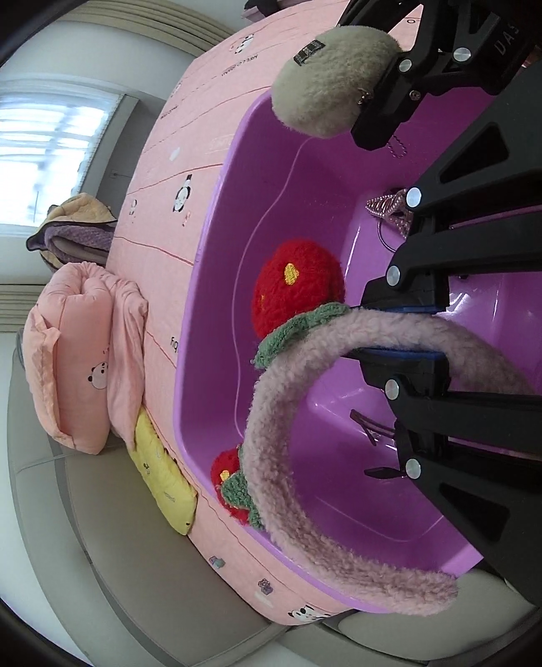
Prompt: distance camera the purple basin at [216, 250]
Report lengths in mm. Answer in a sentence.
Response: The range from the camera to the purple basin at [216, 250] is 200mm.

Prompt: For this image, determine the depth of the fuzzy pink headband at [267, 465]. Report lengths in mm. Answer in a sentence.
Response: Looking through the camera, the fuzzy pink headband at [267, 465] is about 118mm away.

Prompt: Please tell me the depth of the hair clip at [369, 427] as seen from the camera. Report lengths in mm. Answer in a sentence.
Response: The hair clip at [369, 427] lies at roughly 280mm from the camera.

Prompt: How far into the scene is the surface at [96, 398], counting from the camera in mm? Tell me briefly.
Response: The surface at [96, 398] sits 672mm from the camera.

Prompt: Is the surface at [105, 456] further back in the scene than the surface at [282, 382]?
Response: Yes.

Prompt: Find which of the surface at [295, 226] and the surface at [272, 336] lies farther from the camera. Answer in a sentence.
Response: Of the surface at [295, 226] and the surface at [272, 336], the one with the larger depth is the surface at [295, 226].

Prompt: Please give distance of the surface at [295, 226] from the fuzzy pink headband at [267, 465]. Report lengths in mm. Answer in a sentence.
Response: The real-world distance between the surface at [295, 226] and the fuzzy pink headband at [267, 465] is approximately 215mm.

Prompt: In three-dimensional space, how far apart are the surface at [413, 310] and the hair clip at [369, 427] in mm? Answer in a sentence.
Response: Between the surface at [413, 310] and the hair clip at [369, 427], the distance is 248mm.

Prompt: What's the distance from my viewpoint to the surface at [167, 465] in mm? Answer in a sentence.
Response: In camera coordinates, the surface at [167, 465] has a depth of 616mm.

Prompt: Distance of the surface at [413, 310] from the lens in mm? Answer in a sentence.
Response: The distance from the camera to the surface at [413, 310] is 74mm.

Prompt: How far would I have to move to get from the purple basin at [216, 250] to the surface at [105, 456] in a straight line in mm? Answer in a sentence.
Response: A straight line from the purple basin at [216, 250] to the surface at [105, 456] would be 980mm long.

